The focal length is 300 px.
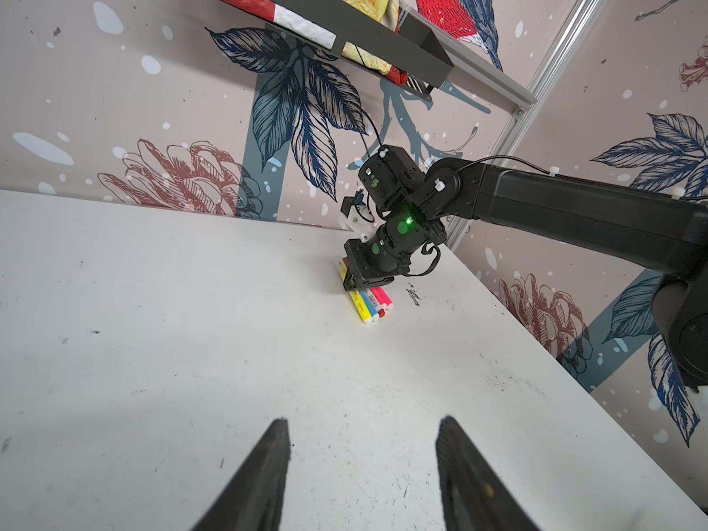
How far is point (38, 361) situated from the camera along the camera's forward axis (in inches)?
11.38

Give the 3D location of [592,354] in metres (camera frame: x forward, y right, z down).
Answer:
(0.645, 0.524, 0.181)

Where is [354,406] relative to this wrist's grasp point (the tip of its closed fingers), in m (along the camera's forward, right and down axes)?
(0.282, -0.001, 0.115)

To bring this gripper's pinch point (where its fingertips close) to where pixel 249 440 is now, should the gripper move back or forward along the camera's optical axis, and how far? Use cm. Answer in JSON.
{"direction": "forward", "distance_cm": 20.9}

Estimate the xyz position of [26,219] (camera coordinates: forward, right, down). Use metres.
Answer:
(0.405, -0.433, -0.057)

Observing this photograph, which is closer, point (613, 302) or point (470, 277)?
point (613, 302)

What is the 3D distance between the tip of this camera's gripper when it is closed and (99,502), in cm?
26.7

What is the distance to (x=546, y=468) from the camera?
1.358 ft

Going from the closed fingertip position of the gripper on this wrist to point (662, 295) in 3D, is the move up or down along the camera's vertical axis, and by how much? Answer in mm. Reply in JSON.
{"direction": "up", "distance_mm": 23}

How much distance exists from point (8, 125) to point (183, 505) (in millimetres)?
533

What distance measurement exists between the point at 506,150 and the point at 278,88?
616mm

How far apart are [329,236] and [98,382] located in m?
0.464

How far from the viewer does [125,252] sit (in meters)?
0.428

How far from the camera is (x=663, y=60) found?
544 mm

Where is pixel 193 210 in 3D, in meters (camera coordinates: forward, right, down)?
(0.596, -0.317, -0.103)

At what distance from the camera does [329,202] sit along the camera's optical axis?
0.726 meters

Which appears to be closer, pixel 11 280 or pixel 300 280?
pixel 11 280

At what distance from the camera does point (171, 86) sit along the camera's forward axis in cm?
47.8

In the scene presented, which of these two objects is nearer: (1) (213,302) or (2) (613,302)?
(1) (213,302)

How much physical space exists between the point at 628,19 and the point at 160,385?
1.009 meters

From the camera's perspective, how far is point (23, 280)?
0.342m

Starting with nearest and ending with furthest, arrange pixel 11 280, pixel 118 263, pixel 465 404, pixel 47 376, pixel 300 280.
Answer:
pixel 47 376
pixel 11 280
pixel 118 263
pixel 465 404
pixel 300 280

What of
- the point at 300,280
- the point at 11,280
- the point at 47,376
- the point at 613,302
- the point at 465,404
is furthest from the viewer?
the point at 613,302

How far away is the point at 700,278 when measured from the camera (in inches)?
8.52

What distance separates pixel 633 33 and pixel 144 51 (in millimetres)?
904

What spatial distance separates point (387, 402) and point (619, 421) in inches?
21.88

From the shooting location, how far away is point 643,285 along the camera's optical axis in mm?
569
